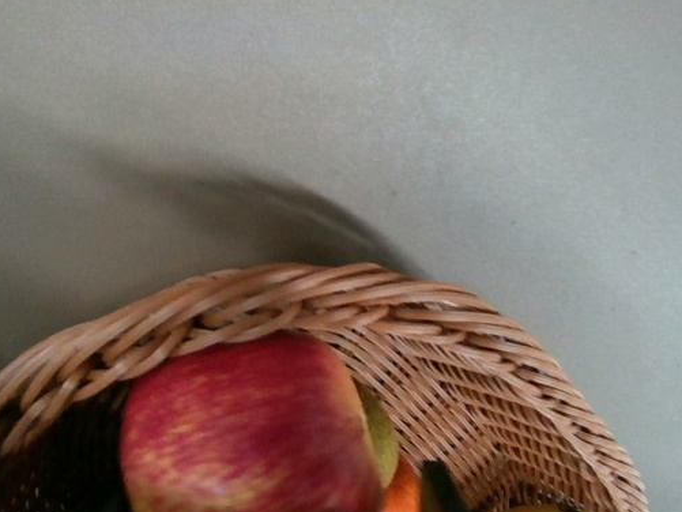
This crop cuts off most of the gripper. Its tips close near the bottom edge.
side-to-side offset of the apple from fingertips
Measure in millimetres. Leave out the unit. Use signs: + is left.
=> 6
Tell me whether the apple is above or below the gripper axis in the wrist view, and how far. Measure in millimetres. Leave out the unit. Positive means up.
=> 25
